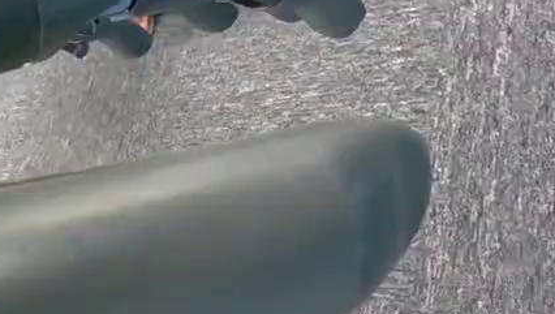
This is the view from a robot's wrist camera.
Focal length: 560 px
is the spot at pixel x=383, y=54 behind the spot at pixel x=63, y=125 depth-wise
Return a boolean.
False
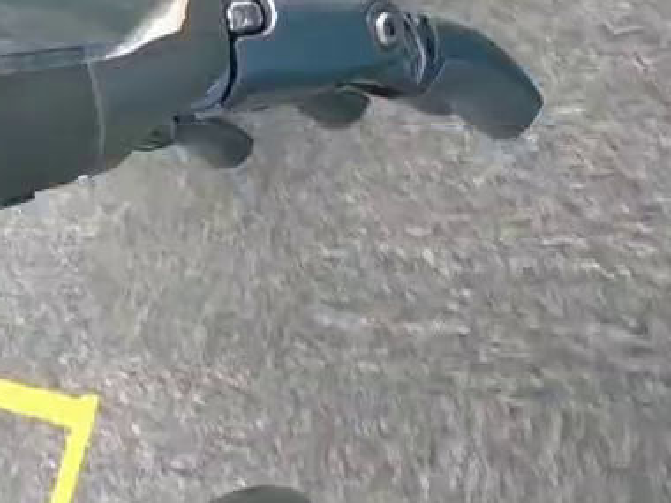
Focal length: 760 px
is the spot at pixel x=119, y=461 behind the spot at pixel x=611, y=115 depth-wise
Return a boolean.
True
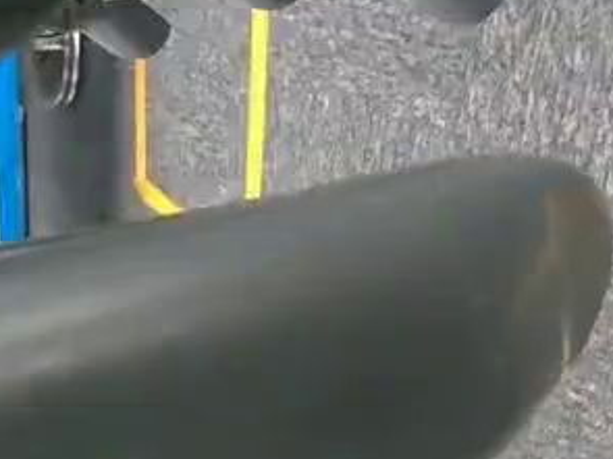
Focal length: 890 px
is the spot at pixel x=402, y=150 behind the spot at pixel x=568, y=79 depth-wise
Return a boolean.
True
